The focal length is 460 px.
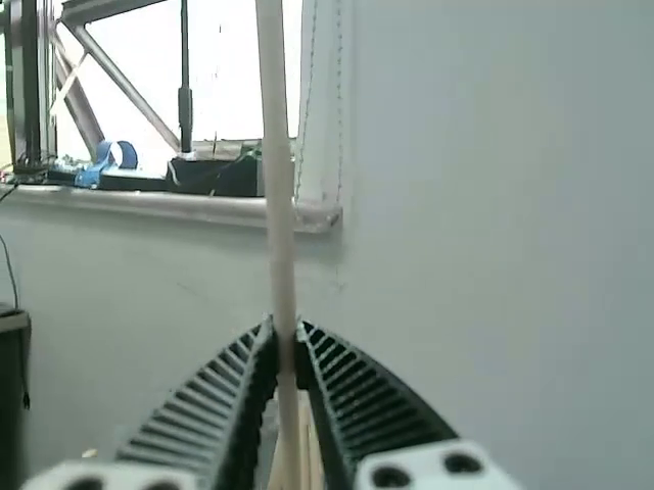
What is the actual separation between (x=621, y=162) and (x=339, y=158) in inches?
11.18

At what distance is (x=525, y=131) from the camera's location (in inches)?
16.98

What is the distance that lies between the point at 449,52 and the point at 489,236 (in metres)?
0.190

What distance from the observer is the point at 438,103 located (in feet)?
1.563

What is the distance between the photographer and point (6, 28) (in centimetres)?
122.4

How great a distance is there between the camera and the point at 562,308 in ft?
1.387

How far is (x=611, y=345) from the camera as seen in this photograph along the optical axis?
1.313 feet

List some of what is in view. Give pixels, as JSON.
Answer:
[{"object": "wooden chopstick", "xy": [273, 153]}]

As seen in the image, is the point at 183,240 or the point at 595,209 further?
the point at 183,240

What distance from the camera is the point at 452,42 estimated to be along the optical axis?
466 mm

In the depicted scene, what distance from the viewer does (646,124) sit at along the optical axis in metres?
0.378

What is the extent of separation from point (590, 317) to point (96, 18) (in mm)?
1291

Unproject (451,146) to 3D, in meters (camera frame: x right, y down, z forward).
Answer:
(0.129, -0.104, 0.474)

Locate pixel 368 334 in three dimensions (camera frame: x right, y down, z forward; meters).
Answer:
(0.051, 0.103, 0.546)

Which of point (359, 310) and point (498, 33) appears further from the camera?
point (359, 310)

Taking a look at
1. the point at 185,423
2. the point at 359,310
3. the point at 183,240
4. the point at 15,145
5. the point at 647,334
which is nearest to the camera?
the point at 185,423

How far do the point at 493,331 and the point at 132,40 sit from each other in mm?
1075

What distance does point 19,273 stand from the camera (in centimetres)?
110.8
